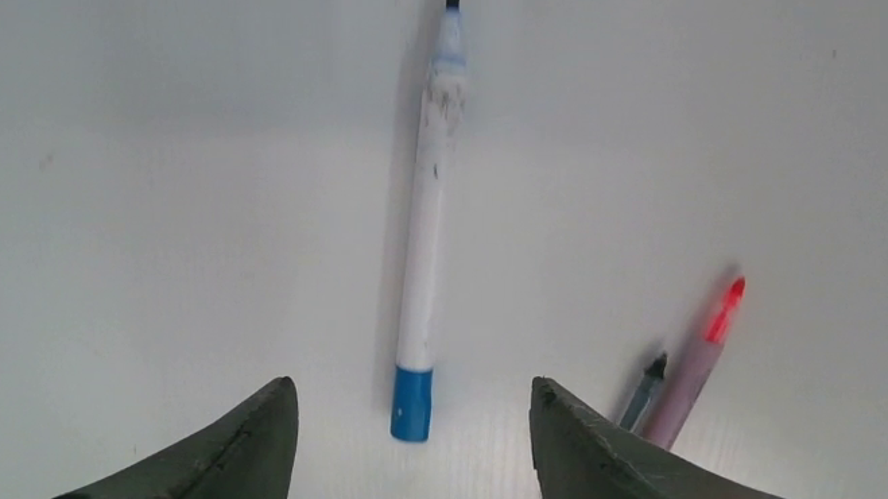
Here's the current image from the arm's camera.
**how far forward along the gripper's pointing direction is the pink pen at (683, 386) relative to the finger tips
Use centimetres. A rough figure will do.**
4 cm

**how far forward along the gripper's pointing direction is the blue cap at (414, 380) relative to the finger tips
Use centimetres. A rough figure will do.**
5 cm

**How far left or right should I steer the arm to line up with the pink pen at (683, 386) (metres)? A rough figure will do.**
right 0.11 m

